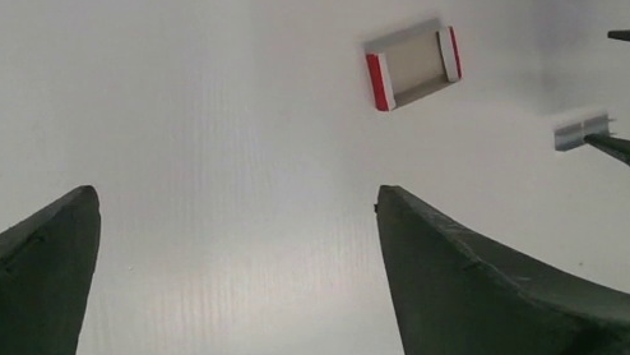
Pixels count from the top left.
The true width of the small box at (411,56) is 46 mm.
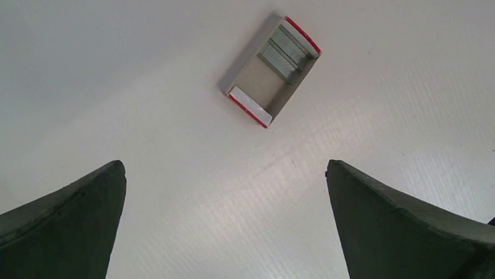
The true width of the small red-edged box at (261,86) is 43 mm.
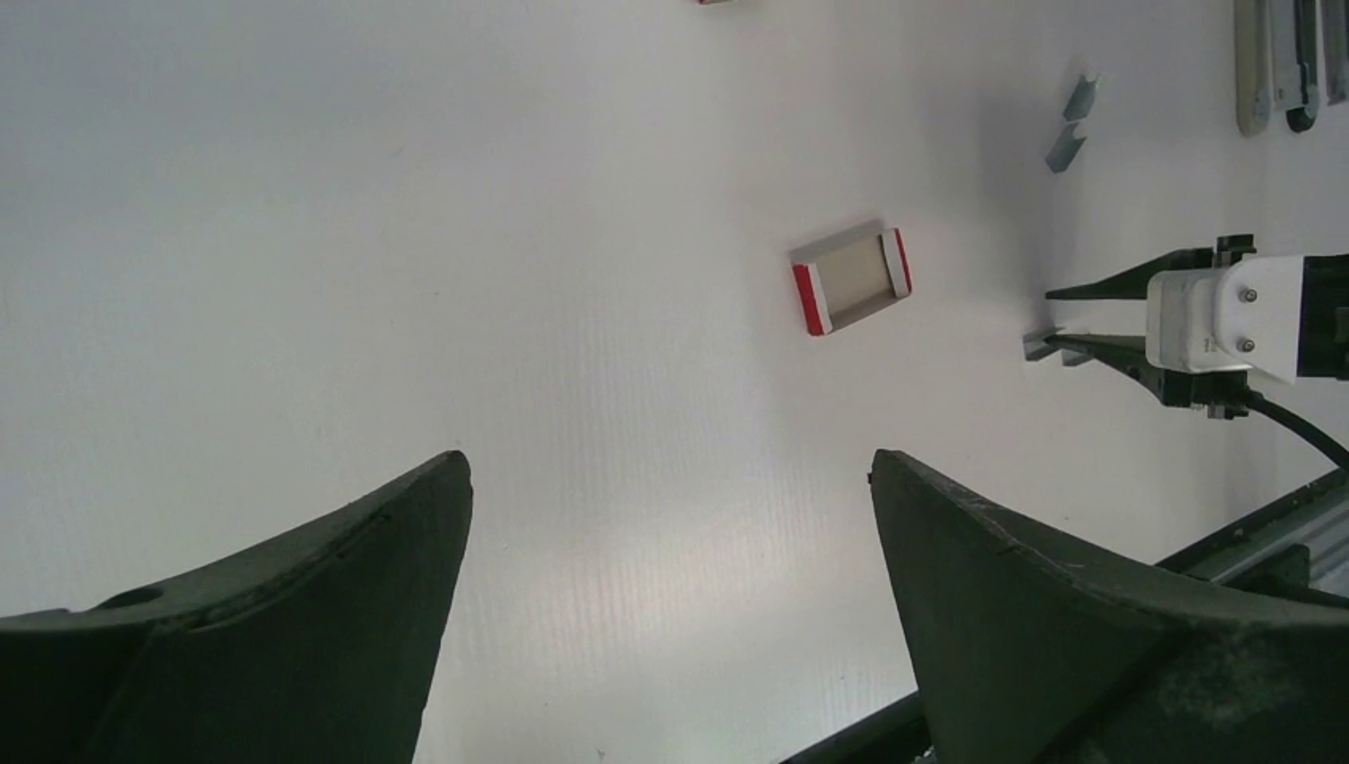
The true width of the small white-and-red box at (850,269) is 46 mm.
